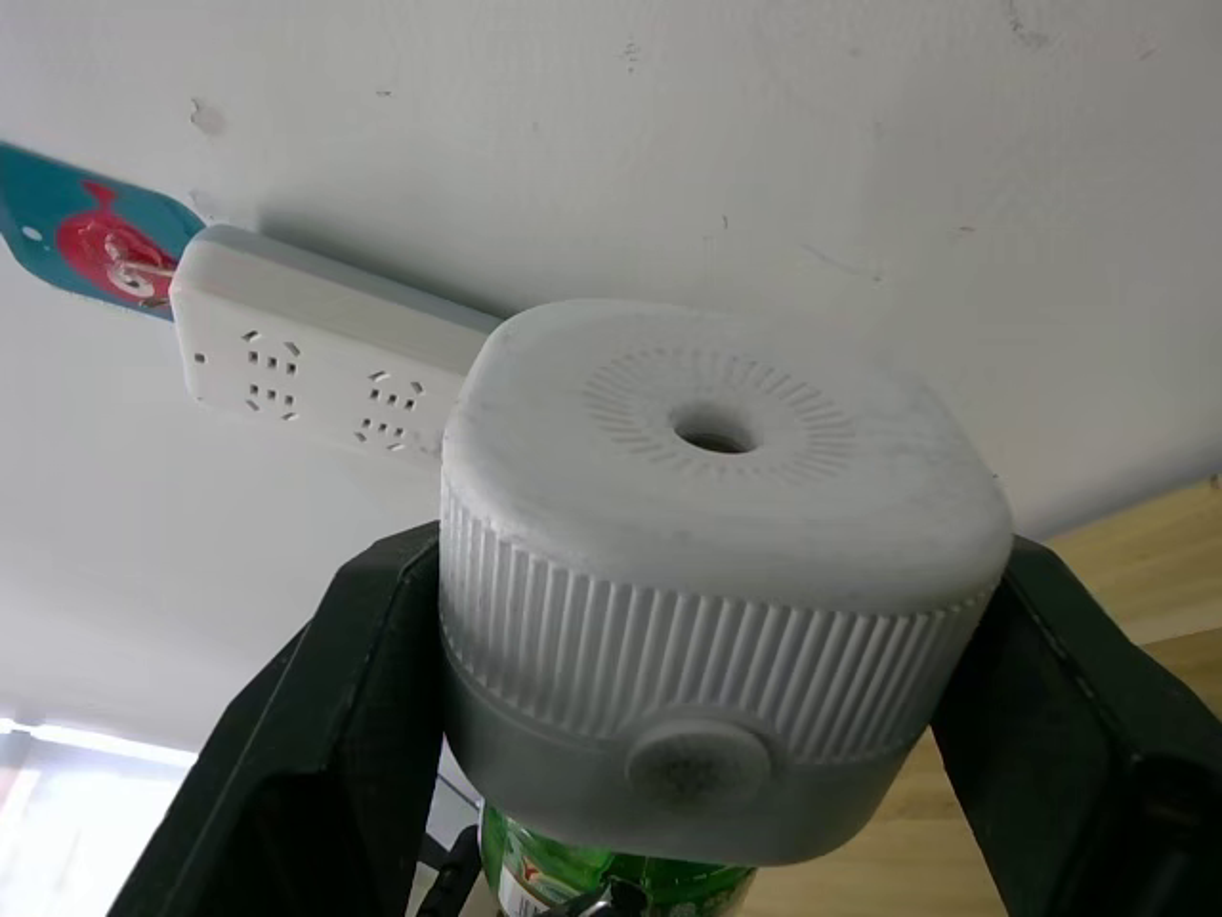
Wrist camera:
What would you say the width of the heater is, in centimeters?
Approximately 5 cm.
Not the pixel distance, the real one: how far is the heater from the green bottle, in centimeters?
Approximately 5 cm.
